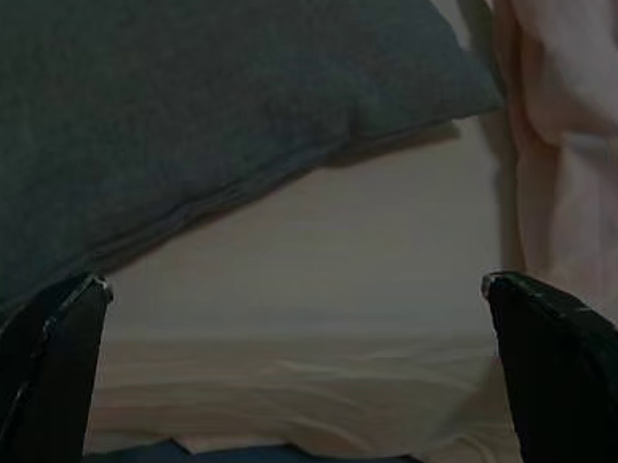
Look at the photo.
How far does the point at (123, 259) lie from the point of view of this shot?
A) 3.0 inches
B) 14.4 inches
C) 1.4 inches
D) 6.6 inches

B) 14.4 inches

How far does the point at (40, 383) lie from the point of view of this shot?
A) 1.7 inches
B) 5.3 inches
C) 1.0 inches
D) 3.0 inches

D) 3.0 inches

How far does the point at (574, 229) lie from the point of view of this shot?
A) 42.9 inches
B) 24.1 inches
C) 7.6 inches
D) 13.5 inches

D) 13.5 inches

How far does the point at (400, 261) lie from the point of view of this shot?
A) 3.9 inches
B) 2.0 inches
C) 7.6 inches
D) 14.9 inches

D) 14.9 inches

How far does the point at (348, 414) lie from the point of view of this shot?
A) 16.6 inches
B) 29.6 inches

A) 16.6 inches

How far does the point at (462, 414) lie from the point of view of this shot?
A) 66.6 inches
B) 16.7 inches
C) 8.4 inches
D) 33.4 inches

B) 16.7 inches

How far away does the point at (237, 82) sit from the point where this was shot?
A) 7.4 inches
B) 38.4 inches
C) 22.2 inches
D) 12.8 inches

D) 12.8 inches

